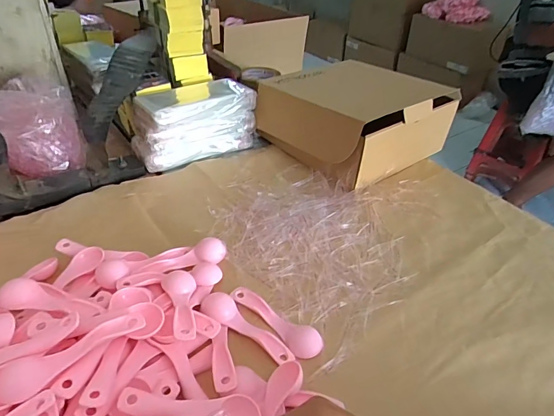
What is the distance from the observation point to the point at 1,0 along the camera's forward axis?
25.53 inches

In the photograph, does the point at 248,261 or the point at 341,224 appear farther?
the point at 341,224

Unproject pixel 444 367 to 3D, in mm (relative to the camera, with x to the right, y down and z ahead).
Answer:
(163, 156, 386)

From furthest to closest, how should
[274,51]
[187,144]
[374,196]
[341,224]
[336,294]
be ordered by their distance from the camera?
[274,51], [187,144], [374,196], [341,224], [336,294]

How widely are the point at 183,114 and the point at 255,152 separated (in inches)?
5.95

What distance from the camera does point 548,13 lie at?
5.326 ft

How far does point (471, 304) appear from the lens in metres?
0.441

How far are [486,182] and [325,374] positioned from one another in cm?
226.3

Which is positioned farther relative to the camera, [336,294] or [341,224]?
[341,224]

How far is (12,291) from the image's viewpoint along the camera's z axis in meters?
0.379

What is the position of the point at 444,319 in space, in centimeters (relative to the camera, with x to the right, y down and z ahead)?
(18.0, 12.0, 42.5)

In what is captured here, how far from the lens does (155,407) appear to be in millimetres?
321

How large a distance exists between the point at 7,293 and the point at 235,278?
22.4cm

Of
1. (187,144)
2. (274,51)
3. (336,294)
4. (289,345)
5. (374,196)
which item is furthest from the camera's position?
(274,51)

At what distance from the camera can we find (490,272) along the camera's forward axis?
0.483 m

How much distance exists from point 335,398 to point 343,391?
0.012m

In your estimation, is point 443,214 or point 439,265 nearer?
point 439,265

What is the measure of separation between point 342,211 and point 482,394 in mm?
275

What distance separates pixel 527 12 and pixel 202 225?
6.302 ft

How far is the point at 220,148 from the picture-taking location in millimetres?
693

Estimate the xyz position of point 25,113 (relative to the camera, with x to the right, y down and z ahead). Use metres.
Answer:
(-0.370, -0.139, 0.581)

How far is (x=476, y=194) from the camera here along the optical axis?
0.628 metres

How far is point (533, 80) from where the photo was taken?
5.611 feet
